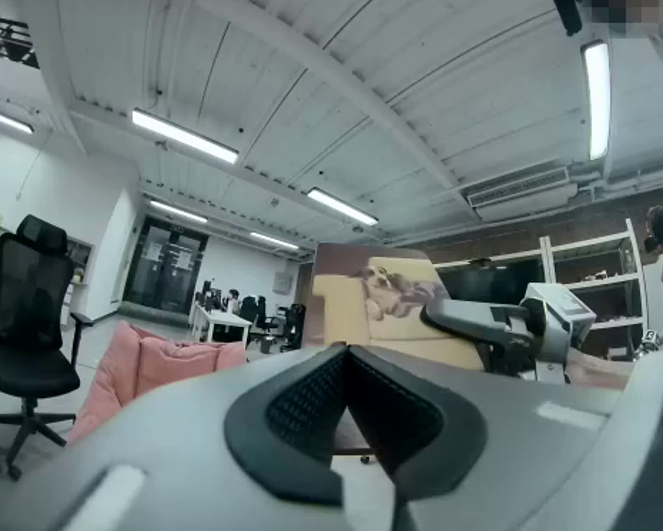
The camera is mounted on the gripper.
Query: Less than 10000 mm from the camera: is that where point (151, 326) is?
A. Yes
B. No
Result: A
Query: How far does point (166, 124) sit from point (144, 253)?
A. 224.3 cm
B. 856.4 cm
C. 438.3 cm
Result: C
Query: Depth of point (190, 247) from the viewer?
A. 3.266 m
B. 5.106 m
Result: B
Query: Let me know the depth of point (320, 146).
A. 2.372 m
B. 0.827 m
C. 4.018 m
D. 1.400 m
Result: A
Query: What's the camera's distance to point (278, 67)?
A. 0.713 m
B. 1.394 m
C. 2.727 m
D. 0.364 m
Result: B
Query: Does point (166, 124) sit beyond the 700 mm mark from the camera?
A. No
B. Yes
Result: B
